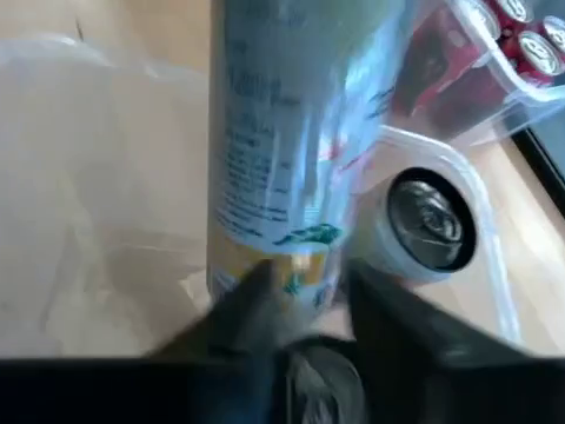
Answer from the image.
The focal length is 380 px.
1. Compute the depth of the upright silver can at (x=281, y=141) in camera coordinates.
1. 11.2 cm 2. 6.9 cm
1.
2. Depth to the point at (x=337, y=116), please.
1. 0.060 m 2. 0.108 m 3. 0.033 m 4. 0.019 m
2.
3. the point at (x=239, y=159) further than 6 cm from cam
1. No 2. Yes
2.
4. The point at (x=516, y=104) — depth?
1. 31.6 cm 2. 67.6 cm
1.
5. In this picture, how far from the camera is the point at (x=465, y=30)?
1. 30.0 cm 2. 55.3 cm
1.
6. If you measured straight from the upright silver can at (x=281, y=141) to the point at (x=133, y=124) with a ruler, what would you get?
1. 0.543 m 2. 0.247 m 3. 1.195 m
2.
